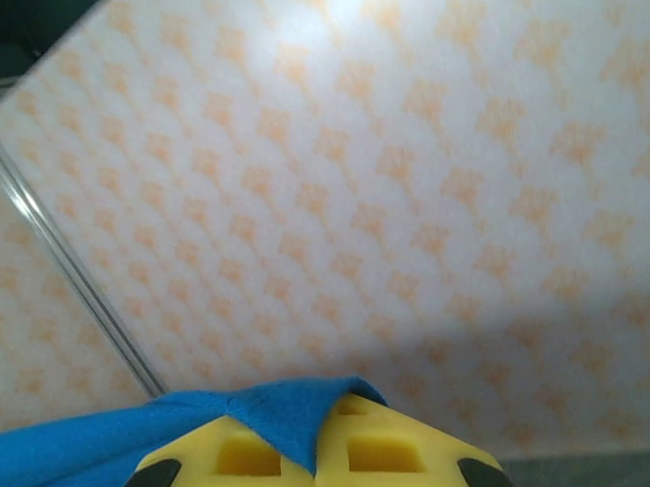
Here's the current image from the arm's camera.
<question>Need depth of the point at (489, 295) from the camera.
[A] 66.7 cm
[B] 118.6 cm</question>
<answer>[A]</answer>
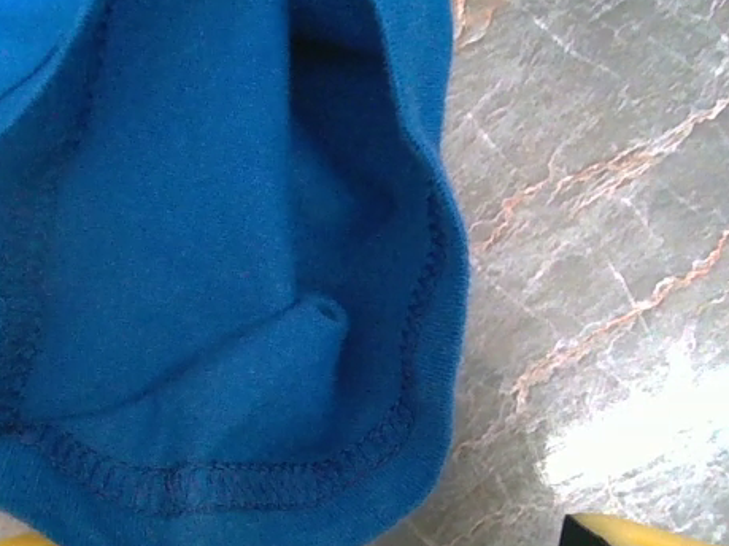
<question>Need depth of the point at (543, 413) from the camera.
[A] 12.8 cm
[B] 41.9 cm
[C] 23.2 cm</question>
<answer>[A]</answer>
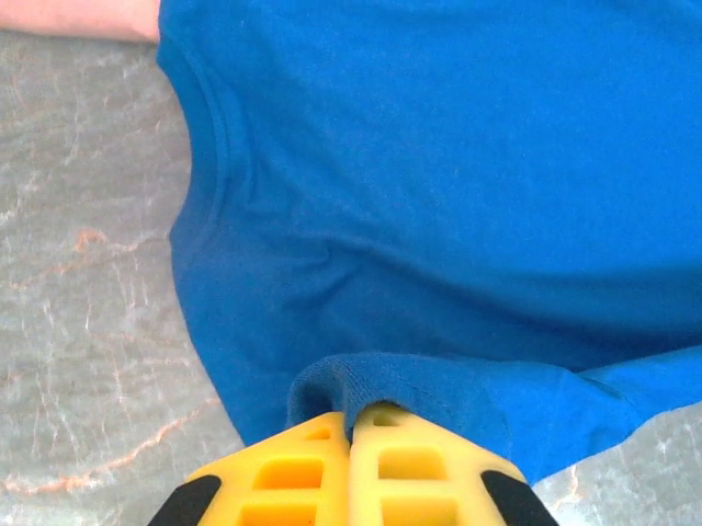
<question>Need depth of the point at (255, 505) from the camera.
[A] 17.9 cm
[B] 10.3 cm
[C] 5.9 cm
[D] 3.4 cm</question>
<answer>[C]</answer>
